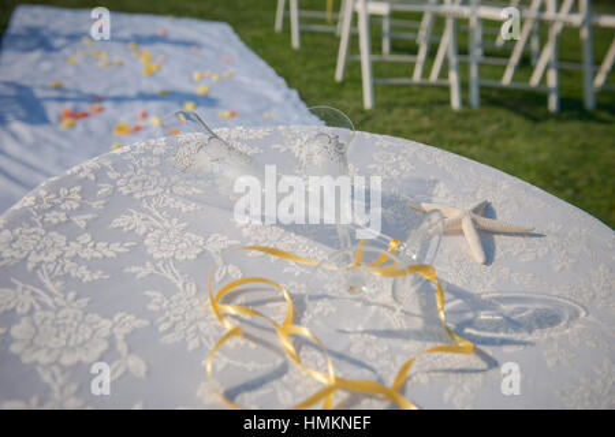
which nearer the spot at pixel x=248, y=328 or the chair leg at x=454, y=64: the spot at pixel x=248, y=328
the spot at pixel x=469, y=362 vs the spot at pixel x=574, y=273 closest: the spot at pixel x=469, y=362
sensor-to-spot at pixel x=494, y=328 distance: 0.750 metres
